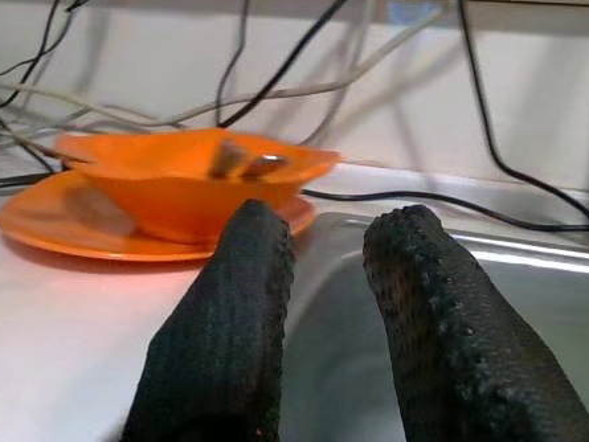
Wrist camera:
Q1. how far is the spot at pixel column 60, row 312 from the spot at pixel column 383, row 72 in real life
(Unit: cm)
A1. 36.5 cm

Q2. What's the depth to the spot at pixel column 383, row 72, in cm?
A2. 50.4 cm

Q3. Under 30 cm from the camera, the spot at pixel column 535, row 131? Reply YES or NO.
A3. NO

